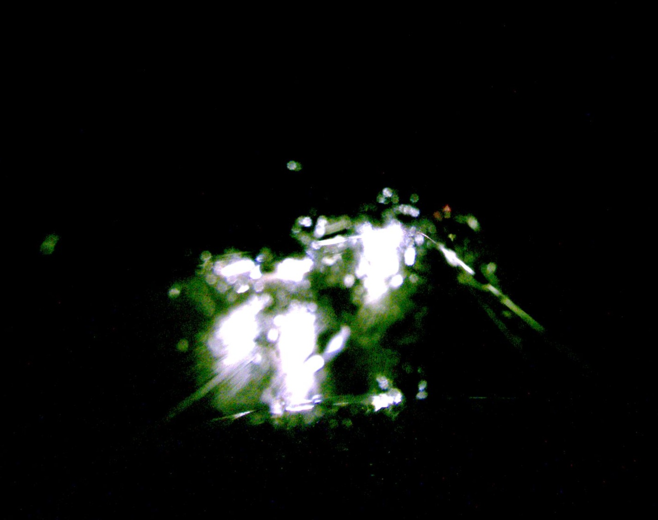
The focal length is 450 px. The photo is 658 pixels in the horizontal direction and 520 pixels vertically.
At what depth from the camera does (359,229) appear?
51.8 meters

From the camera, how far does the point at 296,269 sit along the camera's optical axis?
1126 cm

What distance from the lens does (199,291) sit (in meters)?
12.1

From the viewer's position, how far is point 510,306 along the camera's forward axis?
7.68 meters

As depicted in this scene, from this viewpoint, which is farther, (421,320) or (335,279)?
(335,279)

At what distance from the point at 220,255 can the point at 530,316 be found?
419 inches

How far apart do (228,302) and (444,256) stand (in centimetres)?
1301

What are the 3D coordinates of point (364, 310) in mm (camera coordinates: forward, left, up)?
(8132, -632, -892)

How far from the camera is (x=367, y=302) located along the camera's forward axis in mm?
8978

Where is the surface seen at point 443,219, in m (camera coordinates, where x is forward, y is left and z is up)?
(43.26, -11.22, 3.85)

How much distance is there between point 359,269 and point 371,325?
29.0ft

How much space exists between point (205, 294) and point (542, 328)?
26.4 ft

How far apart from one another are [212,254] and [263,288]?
3.94m

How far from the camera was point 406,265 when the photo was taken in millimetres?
17084

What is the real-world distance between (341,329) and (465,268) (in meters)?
9.20

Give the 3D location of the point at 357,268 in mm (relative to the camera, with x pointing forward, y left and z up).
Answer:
(16342, -999, -289)

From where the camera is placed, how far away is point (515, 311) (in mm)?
7415

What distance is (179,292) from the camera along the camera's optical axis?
1175cm

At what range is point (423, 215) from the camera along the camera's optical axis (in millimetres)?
43671
